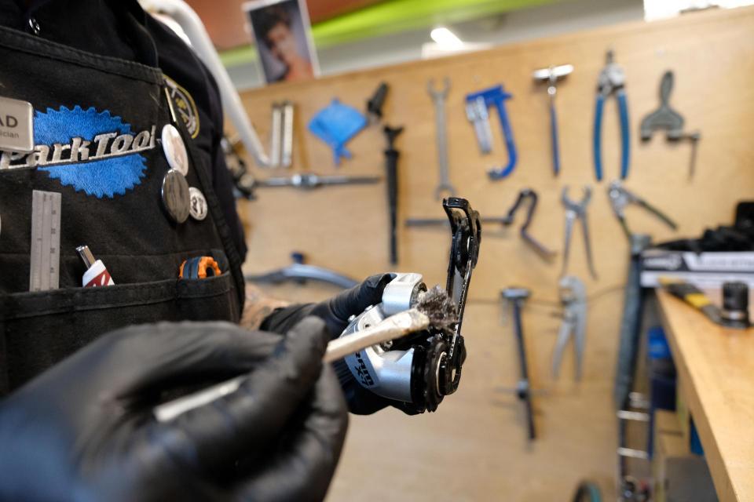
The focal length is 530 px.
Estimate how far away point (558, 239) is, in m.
1.00
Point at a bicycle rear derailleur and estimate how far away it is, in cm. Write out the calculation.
Position in the image: (419, 351)
Edge pixels: (371, 412), (477, 212)
Span in the image = √((477 - 371)² + (412 - 212)²) = 226 px
Physical span ≈ 15.3 cm
Distance from the camera = focal length × physical span / span in the image = 530 × 15.3 / 226 = 35.9 cm
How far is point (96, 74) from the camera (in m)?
0.39
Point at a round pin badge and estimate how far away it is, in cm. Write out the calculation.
Position in the image: (176, 195)
Edge pixels: (172, 169), (180, 222)
Span in the image = √((180 - 172)² + (222 - 169)²) = 54 px
Physical span ≈ 4.4 cm
Distance from the camera = focal length × physical span / span in the image = 530 × 4.4 / 54 = 43.2 cm
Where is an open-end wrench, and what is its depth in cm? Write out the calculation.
Position in the image: (441, 136)
Edge pixels: (431, 78), (441, 198)
Span in the image = √((441 - 431)² + (198 - 78)²) = 120 px
Physical span ≈ 24.1 cm
Distance from the camera = focal length × physical span / span in the image = 530 × 24.1 / 120 = 106.4 cm
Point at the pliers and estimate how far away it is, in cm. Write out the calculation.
Position in the image: (605, 91)
Edge pixels: (611, 50), (622, 179)
Span in the image = √((622 - 611)² + (179 - 50)²) = 129 px
Physical span ≈ 22.6 cm
Distance from the camera = focal length × physical span / span in the image = 530 × 22.6 / 129 = 92.9 cm
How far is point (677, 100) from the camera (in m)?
0.89
